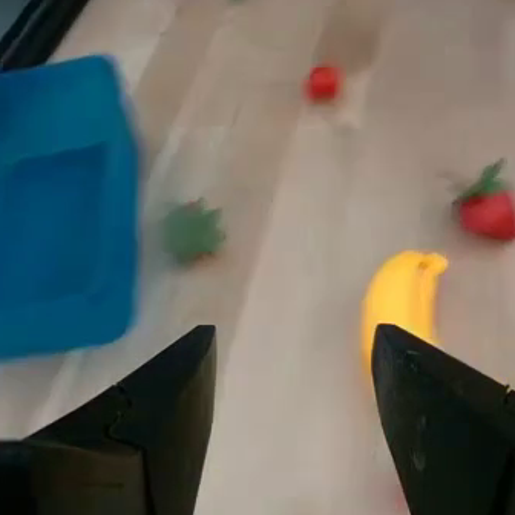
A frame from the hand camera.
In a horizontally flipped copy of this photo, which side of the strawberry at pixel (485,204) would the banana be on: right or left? Right.
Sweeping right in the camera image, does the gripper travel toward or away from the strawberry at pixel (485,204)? Toward.
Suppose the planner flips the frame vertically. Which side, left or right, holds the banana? Right.
